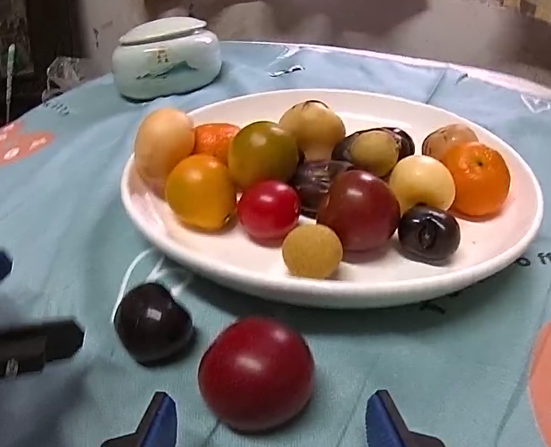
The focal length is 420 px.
Input: delta depth the spot at pixel (13, 257) vs the spot at pixel (539, 419)? Round it.
Output: Approximately 10 cm
Input: delta depth the spot at pixel (10, 111) vs the spot at pixel (539, 367)? Round it.
Output: Approximately 132 cm
Input: delta depth the spot at pixel (273, 246) vs the spot at pixel (333, 268)? Round it.
Output: Approximately 4 cm
Input: Camera distance of the spot at pixel (430, 235)? Round it.
Output: Approximately 19 cm
Input: Please give distance of the spot at pixel (10, 111) from the spot at pixel (539, 419). Round it.
Output: Approximately 191 cm
